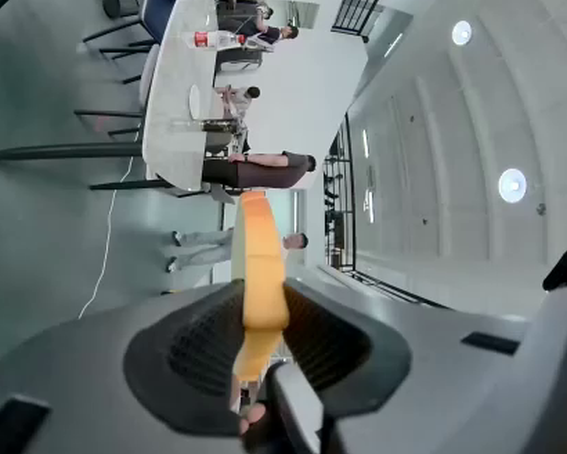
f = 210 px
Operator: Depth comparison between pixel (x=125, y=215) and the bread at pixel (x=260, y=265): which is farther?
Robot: Pixel (x=125, y=215)
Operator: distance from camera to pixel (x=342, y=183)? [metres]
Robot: 5.65 metres
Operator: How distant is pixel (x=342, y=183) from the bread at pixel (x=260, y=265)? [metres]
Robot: 5.90 metres
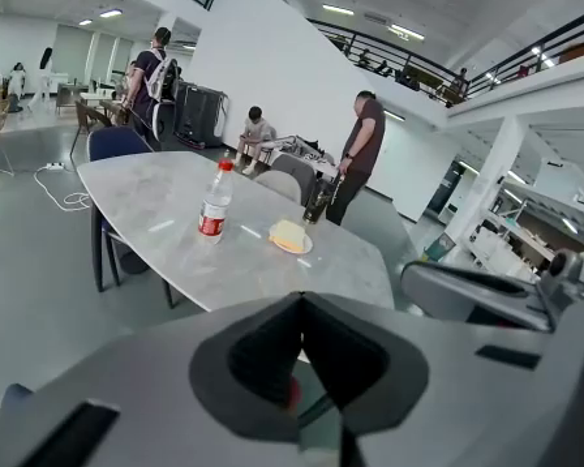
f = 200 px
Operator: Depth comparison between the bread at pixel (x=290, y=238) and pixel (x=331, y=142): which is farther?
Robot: Pixel (x=331, y=142)
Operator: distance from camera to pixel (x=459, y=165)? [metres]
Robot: 4.26 metres
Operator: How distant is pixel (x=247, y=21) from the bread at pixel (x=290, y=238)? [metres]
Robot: 4.15 metres
